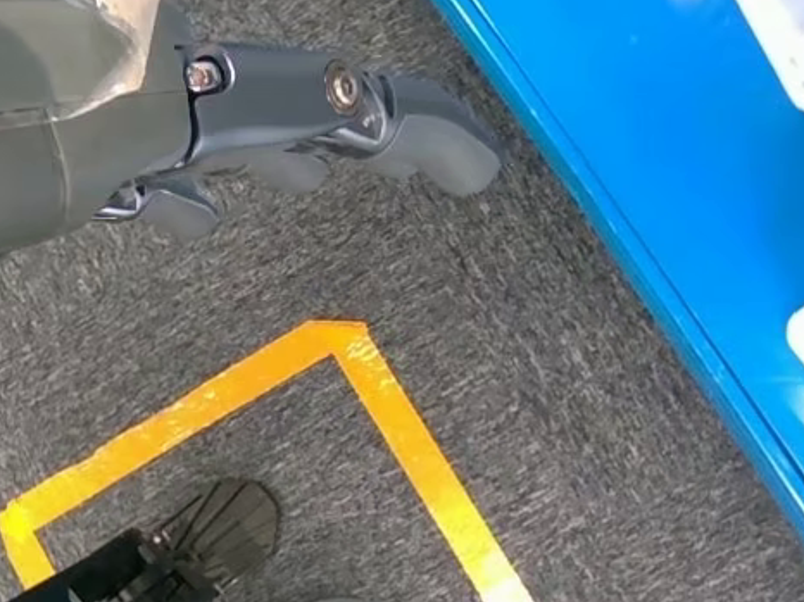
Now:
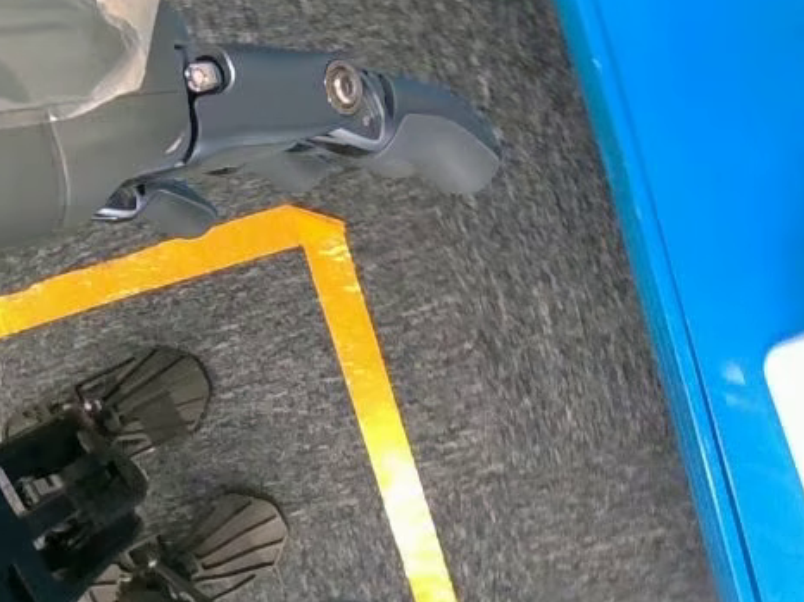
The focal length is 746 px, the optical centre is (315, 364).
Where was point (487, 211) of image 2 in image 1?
[495, 278]
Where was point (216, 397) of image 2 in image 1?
[285, 516]
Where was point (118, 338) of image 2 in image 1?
[182, 481]
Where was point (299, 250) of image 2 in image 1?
[330, 359]
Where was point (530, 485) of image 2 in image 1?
[618, 533]
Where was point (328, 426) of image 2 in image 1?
[399, 520]
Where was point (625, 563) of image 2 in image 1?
[744, 593]
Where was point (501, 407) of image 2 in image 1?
[564, 461]
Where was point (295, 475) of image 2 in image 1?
[380, 576]
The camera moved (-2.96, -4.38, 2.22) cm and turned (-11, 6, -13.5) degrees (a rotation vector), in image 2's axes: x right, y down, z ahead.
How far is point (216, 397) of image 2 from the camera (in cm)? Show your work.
Same point in image 1: (285, 516)
Lens distortion: small
With the camera's turn undone = (285, 516) rotated by (11, -6, 13.5) degrees = (190, 353)
Parallax in y = 353 - 397 = -44 px
Pixels from centre = 353 - 364 = -11 px
Depth = (focal length * move down - pixels from centre * move ahead) / parallax = (746 * (-4.38) - (-11) * 2.22) / (-44) = (-3267.48 - (-24.42)) / (-44) = -3243.06 / (-44) = 73.7 cm
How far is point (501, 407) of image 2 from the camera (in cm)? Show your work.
Same point in image 1: (564, 461)
Lens distortion: small
With the camera's turn undone = (564, 461) rotated by (11, -6, 13.5) degrees = (466, 362)
Parallax in y = 362 - 407 = -45 px
Pixels from centre = 362 - 364 = -2 px
Depth = (focal length * move down - pixels from centre * move ahead) / parallax = (746 * (-4.38) - (-2) * 2.22) / (-45) = (-3267.48 - (-4.44)) / (-45) = -3263.04 / (-45) = 72.5 cm
